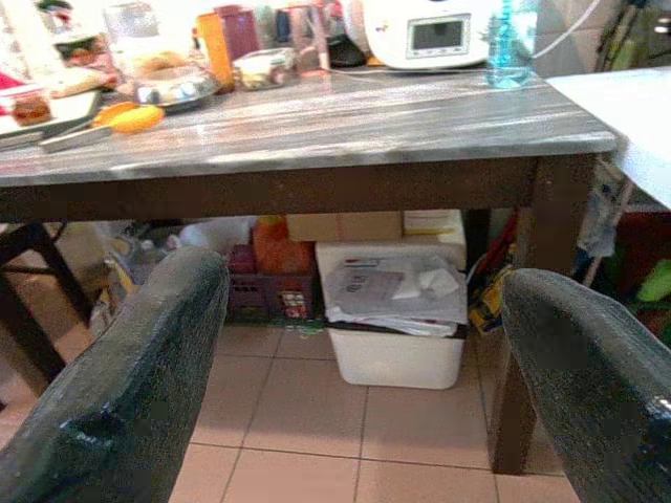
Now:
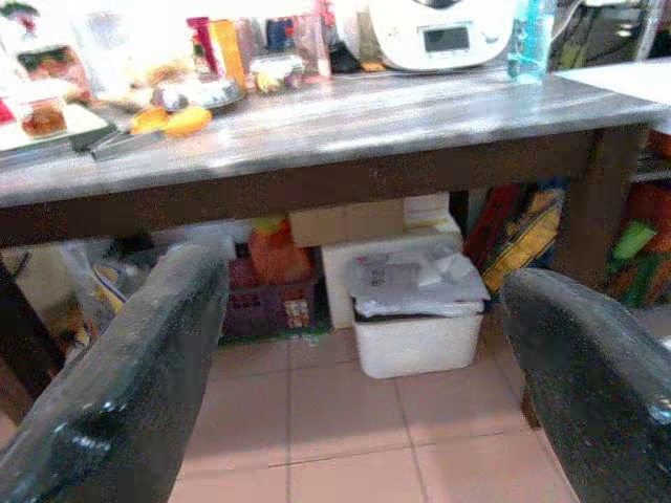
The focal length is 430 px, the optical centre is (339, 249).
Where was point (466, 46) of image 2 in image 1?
[457, 43]
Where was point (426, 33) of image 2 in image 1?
[416, 27]
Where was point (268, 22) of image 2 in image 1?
[278, 12]
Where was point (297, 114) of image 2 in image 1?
[247, 114]
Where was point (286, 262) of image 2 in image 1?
[284, 254]
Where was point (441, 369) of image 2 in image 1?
[418, 386]
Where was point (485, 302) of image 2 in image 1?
[459, 326]
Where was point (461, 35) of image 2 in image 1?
[455, 30]
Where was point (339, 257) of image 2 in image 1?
[330, 256]
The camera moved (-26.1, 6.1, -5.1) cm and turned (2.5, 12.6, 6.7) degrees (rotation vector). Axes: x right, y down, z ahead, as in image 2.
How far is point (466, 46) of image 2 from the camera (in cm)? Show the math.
In image 1: (457, 43)
Lens distortion: small
Without the rotation = (457, 43) rotated by (-2.5, -12.6, -6.7) degrees = (336, 65)
Disparity in x = 336 - 466 = -130 px
Pixels from centre = 336 - 339 = -3 px
Depth = (focal length · move right - pixels from centre · move ahead) / disparity = (430 · (-26.1) - (-3) · (-5.1)) / (-130) = (-11223 - 15.3) / (-130) = -11238.3 / (-130) = 86.4 cm
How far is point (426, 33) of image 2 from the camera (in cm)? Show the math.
In image 1: (416, 27)
Lens distortion: small
Without the rotation = (416, 27) rotated by (-2.5, -12.6, -6.7) degrees = (296, 50)
Disparity in x = 296 - 426 = -130 px
Pixels from centre = 296 - 339 = -43 px
Depth = (focal length · move right - pixels from centre · move ahead) / disparity = (430 · (-26.1) - (-43) · (-5.1)) / (-130) = (-11223 - 219.3) / (-130) = -11442.3 / (-130) = 88.0 cm
